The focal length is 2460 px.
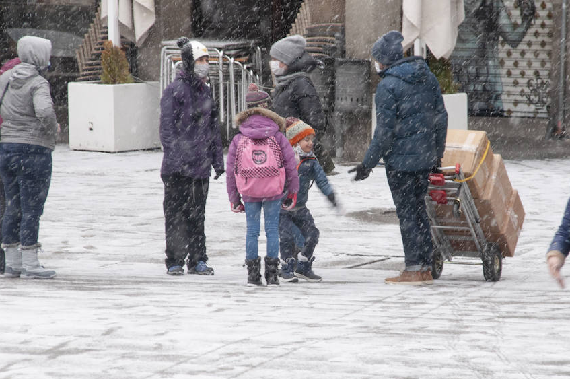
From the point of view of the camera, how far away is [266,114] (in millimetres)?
17402

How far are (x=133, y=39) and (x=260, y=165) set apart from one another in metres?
17.0

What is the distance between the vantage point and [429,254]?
18.2 meters

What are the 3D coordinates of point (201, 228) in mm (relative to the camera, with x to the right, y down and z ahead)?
(-646, 302, 19044)

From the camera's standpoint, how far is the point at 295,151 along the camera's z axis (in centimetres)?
1835

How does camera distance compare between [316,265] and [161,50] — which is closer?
[316,265]

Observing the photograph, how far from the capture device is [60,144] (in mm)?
35479

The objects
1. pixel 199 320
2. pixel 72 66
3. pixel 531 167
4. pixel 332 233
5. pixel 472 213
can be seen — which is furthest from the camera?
pixel 72 66

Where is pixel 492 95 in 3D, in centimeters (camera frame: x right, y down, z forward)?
(296, -133, 3503)

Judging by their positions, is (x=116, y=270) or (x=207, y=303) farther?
(x=116, y=270)

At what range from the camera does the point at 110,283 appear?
701 inches

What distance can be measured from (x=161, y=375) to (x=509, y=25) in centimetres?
2306

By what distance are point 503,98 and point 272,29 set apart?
9.13m

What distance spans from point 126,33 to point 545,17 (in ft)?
19.1

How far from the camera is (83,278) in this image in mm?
18258

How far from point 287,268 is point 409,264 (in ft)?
3.28

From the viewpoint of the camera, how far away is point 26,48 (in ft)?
57.8

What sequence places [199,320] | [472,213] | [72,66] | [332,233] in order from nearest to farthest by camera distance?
[199,320], [472,213], [332,233], [72,66]

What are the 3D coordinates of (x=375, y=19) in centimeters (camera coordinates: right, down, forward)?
(116, -219, 3168)

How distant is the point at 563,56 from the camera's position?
111 feet

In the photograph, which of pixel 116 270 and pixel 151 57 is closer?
pixel 116 270

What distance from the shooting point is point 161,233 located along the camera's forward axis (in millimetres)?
22615

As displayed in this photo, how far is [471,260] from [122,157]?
1156 cm
